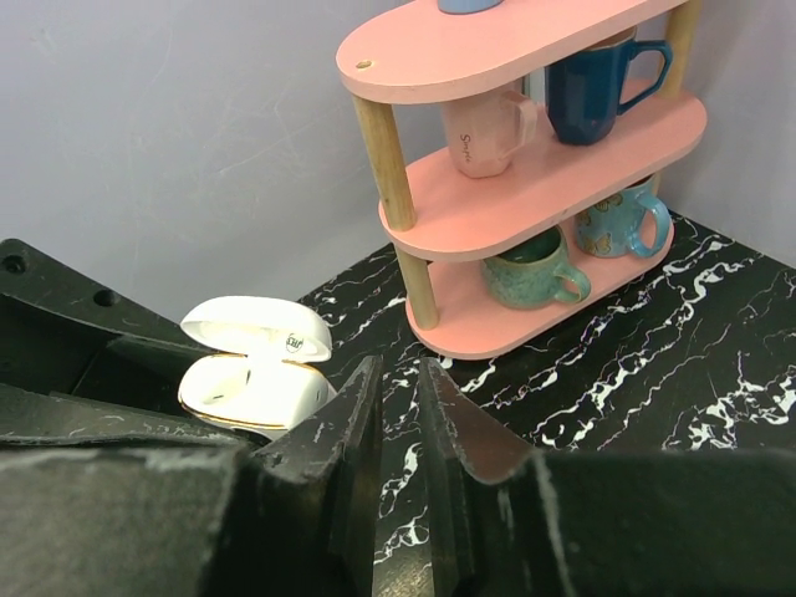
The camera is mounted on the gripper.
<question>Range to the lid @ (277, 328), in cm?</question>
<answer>15.7 centimeters</answer>
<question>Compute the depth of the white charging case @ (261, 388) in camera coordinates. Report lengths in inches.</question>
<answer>6.1 inches</answer>
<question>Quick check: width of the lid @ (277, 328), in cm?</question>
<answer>1.9 centimeters</answer>
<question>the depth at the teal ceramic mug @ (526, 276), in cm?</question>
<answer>55.6 centimeters</answer>
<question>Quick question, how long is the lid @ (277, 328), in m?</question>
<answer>0.050 meters</answer>
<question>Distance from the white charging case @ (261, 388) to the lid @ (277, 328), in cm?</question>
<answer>2.0 centimeters</answer>
